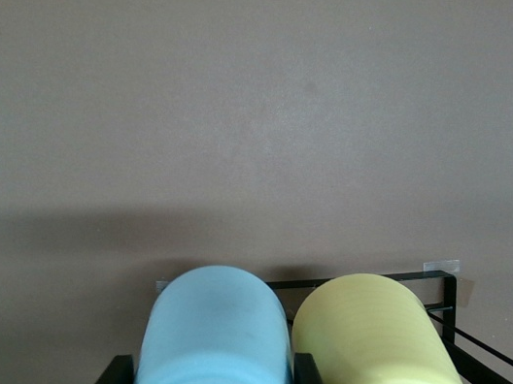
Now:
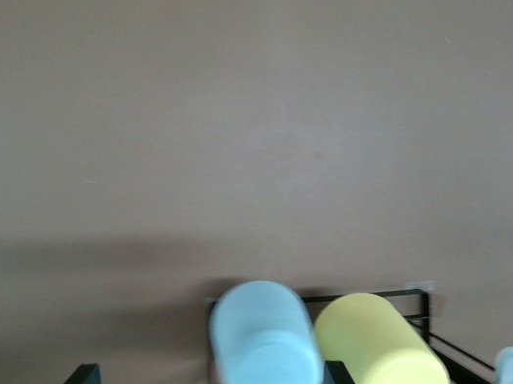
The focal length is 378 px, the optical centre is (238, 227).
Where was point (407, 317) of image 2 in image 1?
[425, 307]
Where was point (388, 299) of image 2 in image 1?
[400, 282]
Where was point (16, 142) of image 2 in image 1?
out of view
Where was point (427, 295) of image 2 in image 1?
[451, 278]
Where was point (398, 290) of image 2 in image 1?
[414, 272]
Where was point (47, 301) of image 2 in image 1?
out of view
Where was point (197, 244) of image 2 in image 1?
[145, 210]
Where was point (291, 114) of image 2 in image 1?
[274, 29]
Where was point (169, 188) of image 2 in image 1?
[104, 132]
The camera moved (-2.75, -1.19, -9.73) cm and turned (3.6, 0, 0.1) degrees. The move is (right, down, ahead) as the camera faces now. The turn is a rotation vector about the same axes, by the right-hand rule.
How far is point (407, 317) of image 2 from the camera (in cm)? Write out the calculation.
Same point in image 1: (425, 307)
Lens distortion: small
Corrected for the turn = (425, 307) rotated by (-3.6, 0, -0.1) degrees = (428, 332)
Shift in x = 428 - 407 = 21 px
Pixels from centre = 428 - 238 = 190 px
Depth = (focal length * move right - pixels from centre * move ahead) / shift = (378 * (-2.75) - 190 * (-9.73)) / 21 = (-1039.5 - (-1848.7)) / 21 = 809.2 / 21 = 38.5 cm
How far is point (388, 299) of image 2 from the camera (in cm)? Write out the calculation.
Same point in image 1: (400, 282)
Lens distortion: small
Corrected for the turn = (400, 282) rotated by (-3.6, 0, -0.1) degrees = (402, 306)
Shift in x = 402 - 388 = 14 px
Pixels from centre = 402 - 238 = 164 px
Depth = (focal length * move right - pixels from centre * move ahead) / shift = (378 * (-2.75) - 164 * (-9.73)) / 14 = (-1039.5 - (-1595.72)) / 14 = 556.22 / 14 = 39.7 cm
